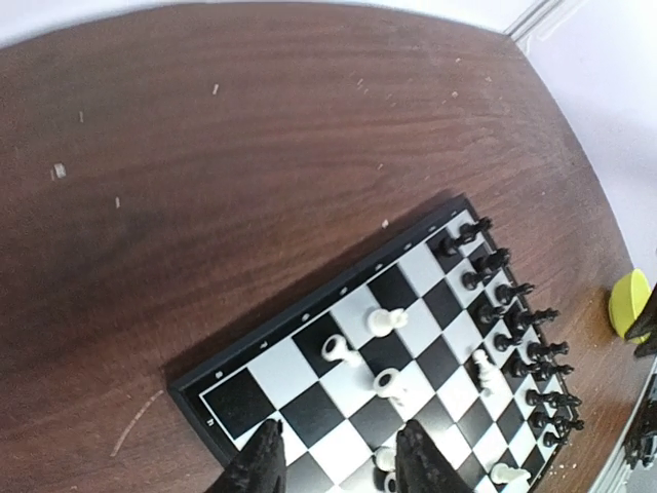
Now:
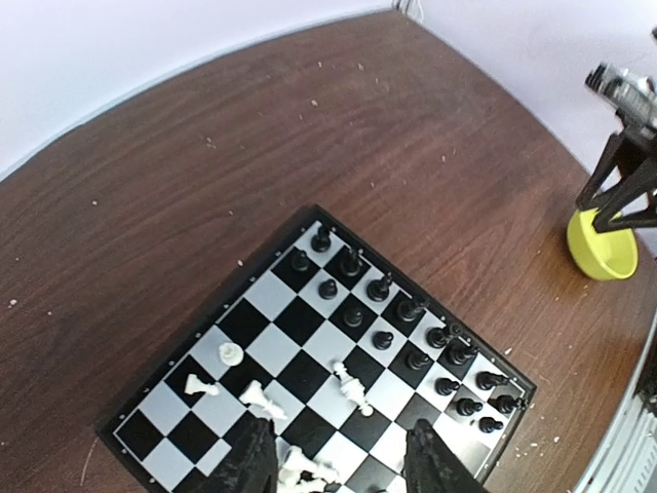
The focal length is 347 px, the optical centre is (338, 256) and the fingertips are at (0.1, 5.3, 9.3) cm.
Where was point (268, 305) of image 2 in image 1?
[419, 279]
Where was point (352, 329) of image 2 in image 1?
[483, 324]
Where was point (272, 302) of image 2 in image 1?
[423, 277]
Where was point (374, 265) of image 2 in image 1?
[502, 270]
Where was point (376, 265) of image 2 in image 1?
[503, 270]
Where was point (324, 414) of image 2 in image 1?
[447, 405]
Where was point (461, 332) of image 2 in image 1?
[549, 353]
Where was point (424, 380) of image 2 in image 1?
[520, 388]
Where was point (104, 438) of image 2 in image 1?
[184, 396]
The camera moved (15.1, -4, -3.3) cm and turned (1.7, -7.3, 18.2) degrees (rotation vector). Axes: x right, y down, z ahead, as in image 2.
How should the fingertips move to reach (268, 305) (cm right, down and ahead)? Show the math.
In image 1: (419, 279)
Lens distortion: small
With the camera's turn undone = (419, 279) rotated by (-1.7, 7.3, -18.2) degrees = (472, 256)
Shift in x = 472 - 268 = 204 px
Pixels from centre = 472 - 338 = 134 px
Depth = (focal length × move right - pixels from centre × move ahead) / shift = (347 × 15.1 - 134 × (-3.3)) / 204 = (5239.7 - (-442.2)) / 204 = 5681.9 / 204 = 27.9 cm
Right of the camera = (x - centre x) × depth / focal length = (268 - 338) × 27.9 / 347 = -5.6 cm
Down from the camera = (y - centre y) × depth / focal length = (305 - 256) × 27.9 / 347 = 3.9 cm
From the fingertips = (right, down, depth) - fingertips = (-5.6, 3.9, 27.9) - (0.1, 5.3, 9.3) = (-5.7, -1.4, 18.6) cm
Is that point where the fingertips would close? no
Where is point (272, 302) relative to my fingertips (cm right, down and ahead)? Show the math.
In image 1: (423, 277)
Lens distortion: small
With the camera's turn undone = (423, 277) rotated by (-1.7, 7.3, -18.2) degrees = (475, 252)
Shift in x = 475 - 272 = 203 px
Pixels from centre = 475 - 338 = 137 px
Depth = (focal length × move right - pixels from centre × move ahead) / shift = (347 × 15.1 - 137 × (-3.3)) / 203 = (5239.7 - (-452.1)) / 203 = 5691.8 / 203 = 28.0 cm
Right of the camera = (x - centre x) × depth / focal length = (272 - 338) × 28.0 / 347 = -5.3 cm
Down from the camera = (y - centre y) × depth / focal length = (302 - 256) × 28.0 / 347 = 3.7 cm
From the fingertips = (right, down, depth) - fingertips = (-5.3, 3.7, 28.0) - (0.1, 5.3, 9.3) = (-5.4, -1.6, 18.7) cm
Is that point where the fingertips would close? no
